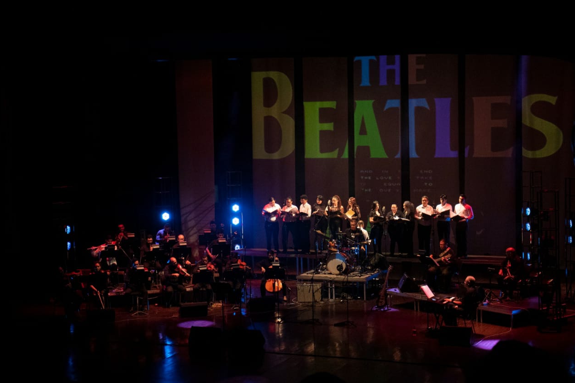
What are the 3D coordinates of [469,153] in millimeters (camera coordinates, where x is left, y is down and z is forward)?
(-5888, -1217, 18606)

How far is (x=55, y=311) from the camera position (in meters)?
14.6

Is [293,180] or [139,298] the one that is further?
[293,180]

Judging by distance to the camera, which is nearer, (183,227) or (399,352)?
(399,352)

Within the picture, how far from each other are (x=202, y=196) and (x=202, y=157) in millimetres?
1304

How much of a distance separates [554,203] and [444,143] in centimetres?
388

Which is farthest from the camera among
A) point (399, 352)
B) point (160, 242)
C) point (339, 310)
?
point (160, 242)

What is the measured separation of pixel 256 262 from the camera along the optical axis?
18.8m

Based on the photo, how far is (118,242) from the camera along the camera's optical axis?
16350 mm

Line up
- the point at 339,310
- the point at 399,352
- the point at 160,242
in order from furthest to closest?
the point at 160,242 → the point at 339,310 → the point at 399,352

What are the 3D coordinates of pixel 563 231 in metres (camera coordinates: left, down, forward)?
(-8.58, 1.24, 17.92)

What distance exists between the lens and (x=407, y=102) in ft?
62.5

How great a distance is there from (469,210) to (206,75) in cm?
959

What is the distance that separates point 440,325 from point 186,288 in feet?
22.2

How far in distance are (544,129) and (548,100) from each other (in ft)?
2.99

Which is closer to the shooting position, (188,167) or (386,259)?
(386,259)

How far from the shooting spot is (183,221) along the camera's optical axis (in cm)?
1946

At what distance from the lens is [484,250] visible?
18.3 meters

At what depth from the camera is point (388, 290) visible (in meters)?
14.3

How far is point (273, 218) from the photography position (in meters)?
17.8

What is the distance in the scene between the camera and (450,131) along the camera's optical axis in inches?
740

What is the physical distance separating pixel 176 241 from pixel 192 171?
10.9 feet

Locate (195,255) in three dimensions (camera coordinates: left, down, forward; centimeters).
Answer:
(308, 213, 1923)
